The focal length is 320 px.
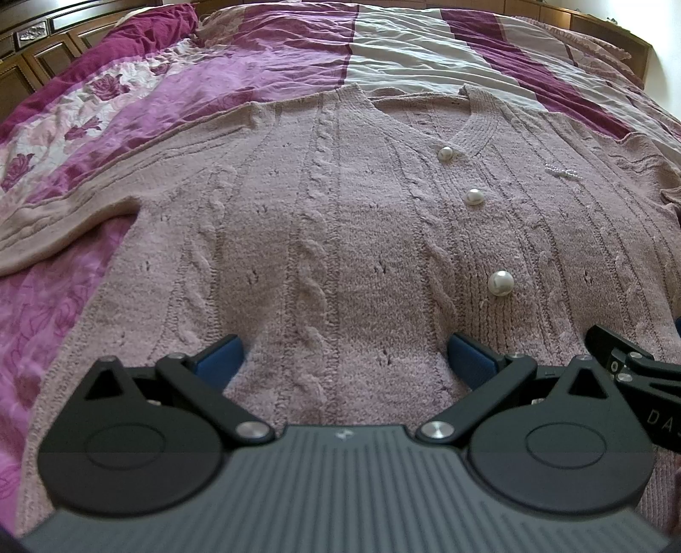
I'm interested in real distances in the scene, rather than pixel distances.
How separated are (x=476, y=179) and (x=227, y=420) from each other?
0.705 ft

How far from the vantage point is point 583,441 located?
44 millimetres

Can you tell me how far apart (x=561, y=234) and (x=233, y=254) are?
0.205m

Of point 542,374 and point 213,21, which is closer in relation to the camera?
point 542,374

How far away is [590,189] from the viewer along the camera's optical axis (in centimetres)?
20.5

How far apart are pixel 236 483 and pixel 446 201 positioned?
192 millimetres

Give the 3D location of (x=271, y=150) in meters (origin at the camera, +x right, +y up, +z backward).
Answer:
(-0.065, 0.099, -0.264)

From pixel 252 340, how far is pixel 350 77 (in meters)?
0.436

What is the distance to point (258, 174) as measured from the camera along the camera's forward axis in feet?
0.761

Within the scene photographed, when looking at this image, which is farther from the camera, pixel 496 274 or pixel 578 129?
pixel 578 129

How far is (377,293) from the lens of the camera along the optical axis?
0.504ft

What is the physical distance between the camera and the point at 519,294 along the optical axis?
14.5 centimetres

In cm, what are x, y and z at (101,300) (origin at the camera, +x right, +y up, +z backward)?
(-13.7, -2.2, -13.8)

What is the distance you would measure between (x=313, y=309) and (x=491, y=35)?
101.7 centimetres

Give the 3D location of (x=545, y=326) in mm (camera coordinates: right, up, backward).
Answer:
(100, -33, -133)

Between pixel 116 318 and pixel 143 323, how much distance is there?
0.058 feet

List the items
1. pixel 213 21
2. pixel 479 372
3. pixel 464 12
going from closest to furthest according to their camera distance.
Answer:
pixel 479 372 < pixel 464 12 < pixel 213 21

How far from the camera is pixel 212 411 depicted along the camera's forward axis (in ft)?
0.209

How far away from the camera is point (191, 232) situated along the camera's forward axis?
188 millimetres

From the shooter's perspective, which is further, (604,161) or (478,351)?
(604,161)

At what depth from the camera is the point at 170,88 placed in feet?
1.585

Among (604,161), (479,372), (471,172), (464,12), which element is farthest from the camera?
(464,12)

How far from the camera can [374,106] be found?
1.052ft
